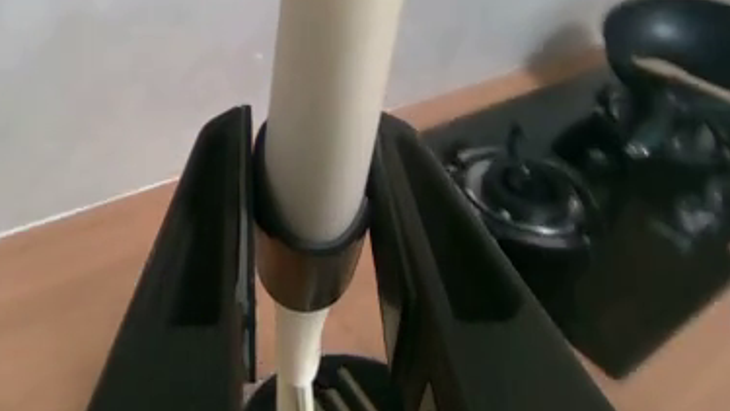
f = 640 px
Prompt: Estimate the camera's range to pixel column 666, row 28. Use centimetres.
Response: Around 111.1 cm.

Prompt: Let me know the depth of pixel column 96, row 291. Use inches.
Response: 24.7 in.

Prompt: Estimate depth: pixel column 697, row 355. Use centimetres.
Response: 72.2 cm, roughly.

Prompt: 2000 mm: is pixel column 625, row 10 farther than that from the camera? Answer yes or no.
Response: No.

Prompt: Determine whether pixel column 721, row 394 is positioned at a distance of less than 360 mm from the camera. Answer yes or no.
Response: No.

